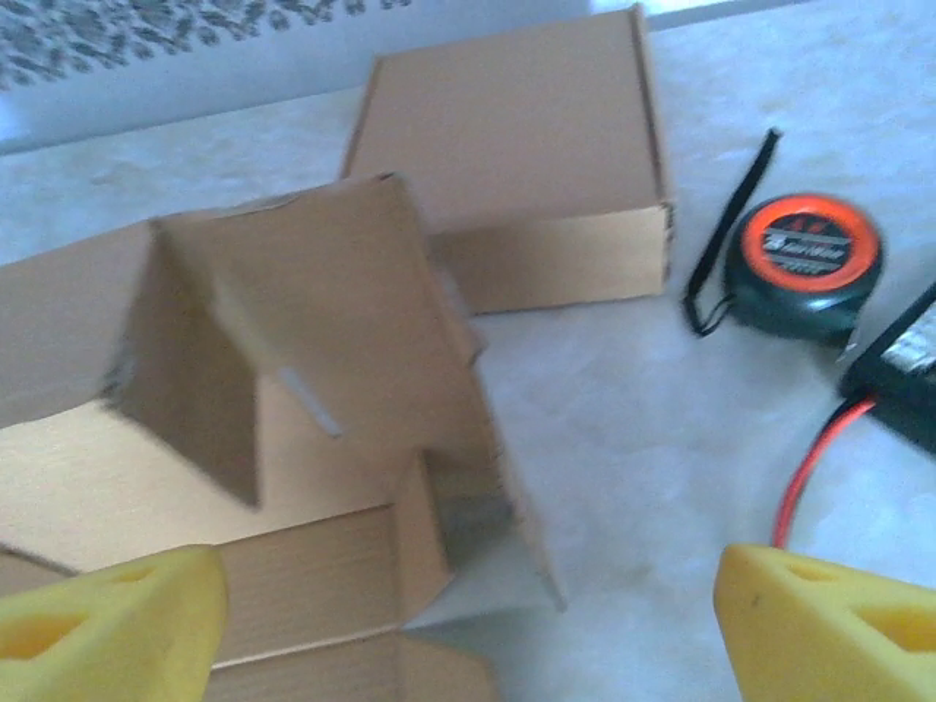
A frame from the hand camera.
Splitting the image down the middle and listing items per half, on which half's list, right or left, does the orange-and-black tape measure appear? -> Right
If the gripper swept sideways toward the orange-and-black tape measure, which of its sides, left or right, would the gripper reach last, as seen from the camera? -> Right
